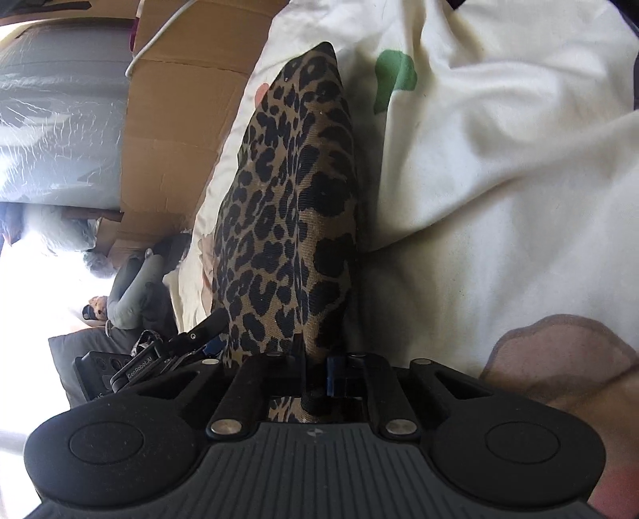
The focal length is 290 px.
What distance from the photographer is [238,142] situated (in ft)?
1.27

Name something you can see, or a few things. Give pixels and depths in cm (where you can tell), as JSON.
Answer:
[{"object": "blanket", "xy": [499, 180], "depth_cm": 9.1}, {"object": "cloth", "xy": [292, 208]}]

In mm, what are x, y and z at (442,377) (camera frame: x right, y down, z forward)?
(37, 31, 78)

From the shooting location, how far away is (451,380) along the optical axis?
75 millimetres

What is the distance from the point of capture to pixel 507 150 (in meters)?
0.09

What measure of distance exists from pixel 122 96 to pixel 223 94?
238mm

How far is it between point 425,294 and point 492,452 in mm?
90

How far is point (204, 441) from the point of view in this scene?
0.171 ft

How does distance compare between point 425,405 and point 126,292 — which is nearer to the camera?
point 425,405

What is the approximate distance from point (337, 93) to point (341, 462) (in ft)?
0.45

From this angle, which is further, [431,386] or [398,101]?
[398,101]

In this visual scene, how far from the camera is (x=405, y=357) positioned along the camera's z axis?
135mm

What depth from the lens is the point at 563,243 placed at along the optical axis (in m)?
0.07

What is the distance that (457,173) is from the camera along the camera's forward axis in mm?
103

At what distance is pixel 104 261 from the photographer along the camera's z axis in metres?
0.82

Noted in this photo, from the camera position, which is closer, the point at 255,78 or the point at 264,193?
the point at 264,193

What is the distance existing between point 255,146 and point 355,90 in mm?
83

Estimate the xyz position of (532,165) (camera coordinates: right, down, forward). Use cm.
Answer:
(7.6, -3.7, 7.9)
